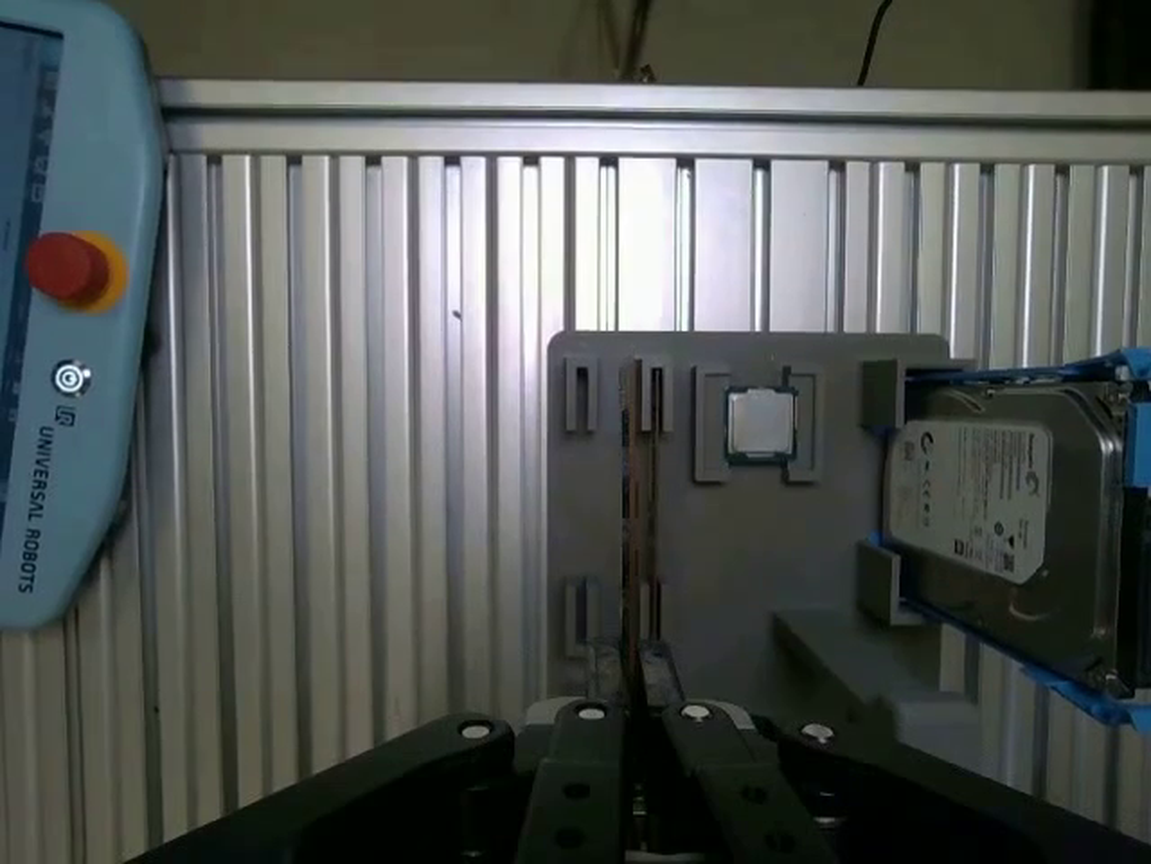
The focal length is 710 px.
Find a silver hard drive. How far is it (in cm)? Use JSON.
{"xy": [999, 522], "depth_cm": 27.1}
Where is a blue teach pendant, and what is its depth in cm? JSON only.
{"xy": [54, 324], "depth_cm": 32.5}
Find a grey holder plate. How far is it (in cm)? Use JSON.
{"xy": [720, 576], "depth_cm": 36.5}
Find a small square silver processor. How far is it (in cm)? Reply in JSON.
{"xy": [759, 427], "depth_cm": 35.0}
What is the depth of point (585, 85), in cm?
35.7
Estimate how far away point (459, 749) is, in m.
0.101
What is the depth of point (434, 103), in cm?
35.4
